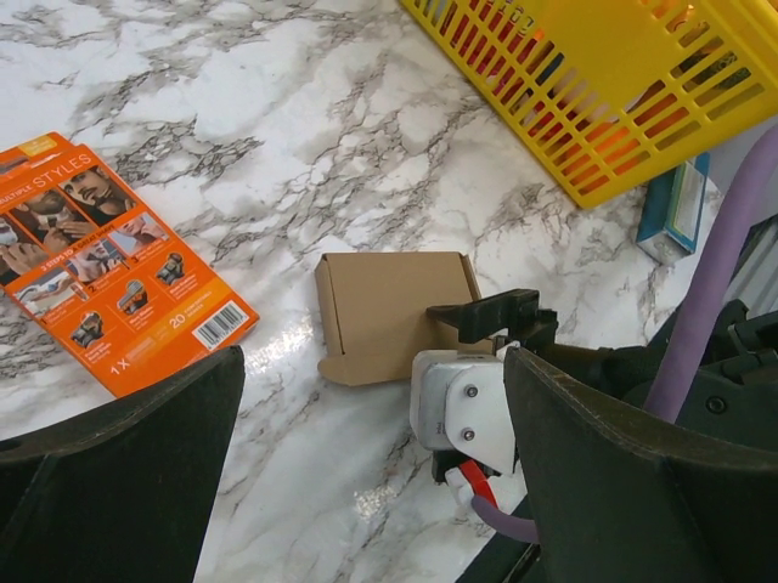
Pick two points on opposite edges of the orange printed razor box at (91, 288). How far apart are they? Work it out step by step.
Real size ~ 9.9 cm
Edges: (49, 332), (160, 219)
Apparent size = sqrt((160 - 49)**2 + (332 - 219)**2) = 158 px
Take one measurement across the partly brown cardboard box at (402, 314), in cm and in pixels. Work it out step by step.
Real size ~ 10.5 cm
Edges: (401, 252), (404, 378)
Apparent size = sqrt((404 - 401)**2 + (378 - 252)**2) = 126 px
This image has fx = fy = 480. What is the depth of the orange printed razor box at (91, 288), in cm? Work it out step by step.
Distance from the camera = focal length * real size / apparent size = 480 * 9.9 / 158 = 30.1 cm
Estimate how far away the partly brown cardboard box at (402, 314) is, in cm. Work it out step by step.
Distance from the camera = focal length * real size / apparent size = 480 * 10.5 / 126 = 40.0 cm
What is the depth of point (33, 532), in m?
0.064
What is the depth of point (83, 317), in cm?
29.3
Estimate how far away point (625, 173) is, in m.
0.469
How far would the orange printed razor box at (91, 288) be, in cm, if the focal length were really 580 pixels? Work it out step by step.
Distance from the camera = focal length * real size / apparent size = 580 * 9.9 / 158 = 36.3 cm
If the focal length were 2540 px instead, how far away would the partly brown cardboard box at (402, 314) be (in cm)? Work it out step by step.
Distance from the camera = focal length * real size / apparent size = 2540 * 10.5 / 126 = 211.7 cm
